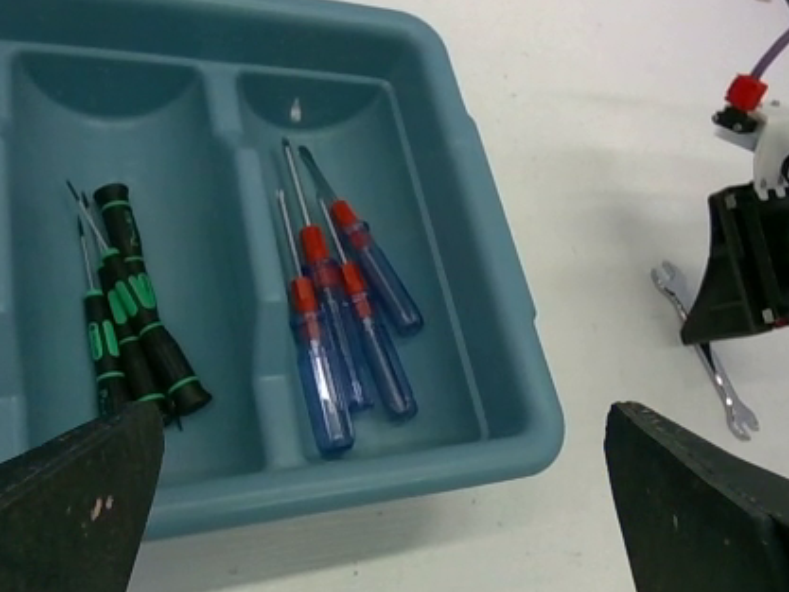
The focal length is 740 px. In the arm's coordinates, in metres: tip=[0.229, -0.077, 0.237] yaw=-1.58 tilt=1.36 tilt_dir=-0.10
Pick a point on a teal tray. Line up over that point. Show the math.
Teal tray: pixel (424, 61)
Going straight down, the gripper lands at: (199, 583)
Gap right in the image ≈ 0.087 m
Gap up in the image ≈ 0.300 m
Image right, in the arm's axes = (cos(yaw), sin(yaw)) = (cos(-1.58), sin(-1.58)) = (-0.009, -1.000)
Image up, in the arm's axes = (-sin(yaw), cos(yaw)) = (1.000, -0.009)
Move = gap right × image right + gap up × image up = 0.087 × (-0.009, -1.000) + 0.300 × (1.000, -0.009) = (0.299, -0.090) m
Goal = tip + move = (0.229, -0.077) + (0.299, -0.090) = (0.528, -0.167) m
Length of the move = √(0.299² + (-0.090)²) = 0.312 m
Lined up before moving (within 0.02 m)? 0.312 ≥ 0.02, so no
